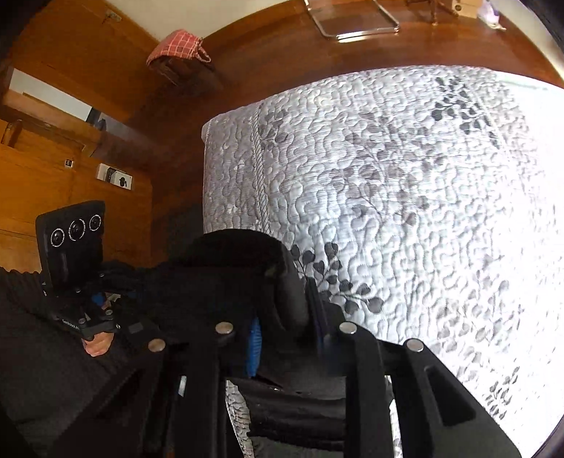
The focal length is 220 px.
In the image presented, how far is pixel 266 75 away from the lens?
110.0cm

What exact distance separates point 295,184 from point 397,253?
195 mm

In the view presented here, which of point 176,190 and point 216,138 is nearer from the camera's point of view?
point 216,138

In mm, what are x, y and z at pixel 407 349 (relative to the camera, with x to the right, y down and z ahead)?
(51, 49, 70)

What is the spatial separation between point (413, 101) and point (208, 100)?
1.329 m

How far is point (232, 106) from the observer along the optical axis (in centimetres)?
115.8

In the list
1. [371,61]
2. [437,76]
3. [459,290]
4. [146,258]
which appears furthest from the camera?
[146,258]

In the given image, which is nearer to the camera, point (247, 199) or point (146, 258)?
point (247, 199)

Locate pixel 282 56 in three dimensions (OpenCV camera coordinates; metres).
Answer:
(-0.006, -1.077, 1.080)

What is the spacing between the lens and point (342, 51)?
0.943m

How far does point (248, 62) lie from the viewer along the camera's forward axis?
3.829ft

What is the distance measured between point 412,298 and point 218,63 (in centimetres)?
178.9

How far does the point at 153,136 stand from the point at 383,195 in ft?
5.690

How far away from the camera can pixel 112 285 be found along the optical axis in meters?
0.199

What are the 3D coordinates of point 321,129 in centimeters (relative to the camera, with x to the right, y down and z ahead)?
(6.9, -17.8, 36.2)

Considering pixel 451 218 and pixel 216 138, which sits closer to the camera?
pixel 451 218

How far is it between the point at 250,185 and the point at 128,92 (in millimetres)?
2066

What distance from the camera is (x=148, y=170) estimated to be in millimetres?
1343

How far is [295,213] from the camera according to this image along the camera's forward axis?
0.357 m

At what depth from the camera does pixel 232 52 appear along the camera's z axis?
1235mm

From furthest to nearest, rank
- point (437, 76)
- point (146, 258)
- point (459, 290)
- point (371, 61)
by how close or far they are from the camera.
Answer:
point (146, 258), point (371, 61), point (437, 76), point (459, 290)

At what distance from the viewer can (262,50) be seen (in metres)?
1.145

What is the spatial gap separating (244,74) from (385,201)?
4.375ft
